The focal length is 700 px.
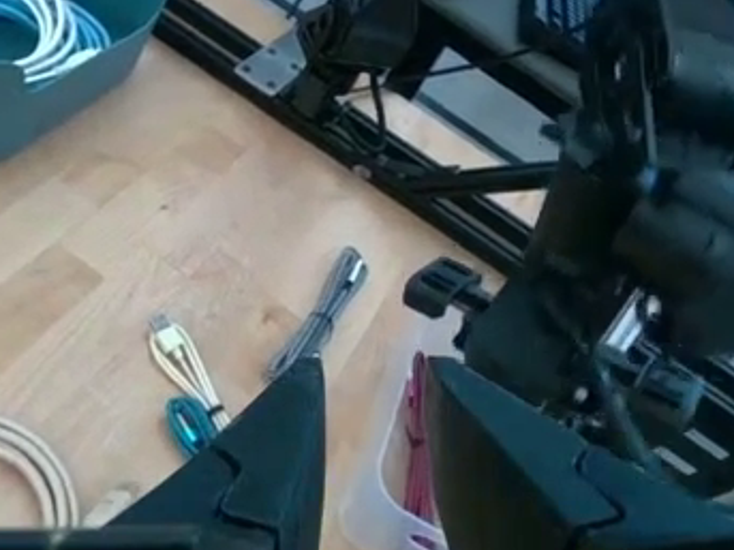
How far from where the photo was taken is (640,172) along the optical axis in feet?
1.109

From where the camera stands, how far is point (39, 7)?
562 millimetres

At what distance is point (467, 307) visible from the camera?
17.80 inches

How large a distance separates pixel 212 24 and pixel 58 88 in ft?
0.895

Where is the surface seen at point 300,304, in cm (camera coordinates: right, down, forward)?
(-5.7, 2.5, 57.7)

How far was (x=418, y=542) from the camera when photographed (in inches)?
18.95

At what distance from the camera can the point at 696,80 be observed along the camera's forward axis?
33.6 centimetres

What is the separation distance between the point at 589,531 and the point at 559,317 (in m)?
0.328

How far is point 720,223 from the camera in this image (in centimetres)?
32.2

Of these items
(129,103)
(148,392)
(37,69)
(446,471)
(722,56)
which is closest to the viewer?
(446,471)

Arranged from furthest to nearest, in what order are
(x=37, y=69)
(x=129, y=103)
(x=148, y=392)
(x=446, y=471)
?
(x=129, y=103) → (x=37, y=69) → (x=148, y=392) → (x=446, y=471)

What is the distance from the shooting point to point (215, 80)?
71.1cm

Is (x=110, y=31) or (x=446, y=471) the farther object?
(x=110, y=31)

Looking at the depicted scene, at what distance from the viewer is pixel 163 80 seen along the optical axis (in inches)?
26.64

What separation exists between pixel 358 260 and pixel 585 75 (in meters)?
0.296

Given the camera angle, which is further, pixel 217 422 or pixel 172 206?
pixel 172 206

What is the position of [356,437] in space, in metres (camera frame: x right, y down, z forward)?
(-0.009, 0.122, 0.524)

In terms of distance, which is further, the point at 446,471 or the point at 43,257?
the point at 43,257

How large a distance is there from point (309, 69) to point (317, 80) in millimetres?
14

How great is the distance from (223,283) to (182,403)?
121 millimetres

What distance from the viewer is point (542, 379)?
365 millimetres

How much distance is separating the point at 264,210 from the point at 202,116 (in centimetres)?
12.6

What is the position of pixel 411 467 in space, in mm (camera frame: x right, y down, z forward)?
(32, 144, 526)
